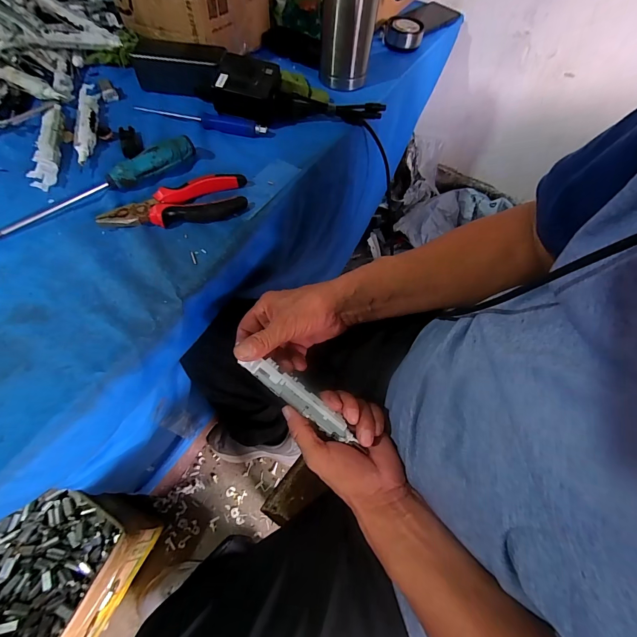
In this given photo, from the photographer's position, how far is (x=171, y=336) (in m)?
0.34

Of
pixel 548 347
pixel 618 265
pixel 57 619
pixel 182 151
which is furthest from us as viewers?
pixel 57 619

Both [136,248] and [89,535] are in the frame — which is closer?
[136,248]

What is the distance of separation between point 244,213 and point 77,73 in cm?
40.1

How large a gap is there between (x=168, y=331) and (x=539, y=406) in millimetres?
314

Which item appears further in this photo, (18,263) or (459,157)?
(459,157)

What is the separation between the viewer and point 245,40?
1.793ft

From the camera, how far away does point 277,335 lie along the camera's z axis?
330 mm

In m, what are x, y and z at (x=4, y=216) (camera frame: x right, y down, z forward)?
(-0.349, -0.113, 0.374)

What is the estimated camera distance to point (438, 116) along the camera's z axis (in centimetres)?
86.5

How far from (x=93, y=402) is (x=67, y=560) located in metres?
0.68

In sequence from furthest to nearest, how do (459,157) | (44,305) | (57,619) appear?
(459,157) > (57,619) > (44,305)

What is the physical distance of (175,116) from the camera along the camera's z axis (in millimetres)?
474

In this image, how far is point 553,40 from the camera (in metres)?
0.68

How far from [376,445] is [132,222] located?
34.8 centimetres

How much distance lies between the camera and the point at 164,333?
32.8cm

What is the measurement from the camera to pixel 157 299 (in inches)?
13.00

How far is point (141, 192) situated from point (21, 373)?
0.23m

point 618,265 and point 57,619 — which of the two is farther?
point 57,619

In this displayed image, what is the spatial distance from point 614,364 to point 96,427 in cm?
39.4

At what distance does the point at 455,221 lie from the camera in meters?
1.01

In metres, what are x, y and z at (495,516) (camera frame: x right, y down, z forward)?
(0.124, 0.138, 0.235)

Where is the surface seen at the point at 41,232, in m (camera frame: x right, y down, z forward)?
(-0.302, -0.094, 0.365)
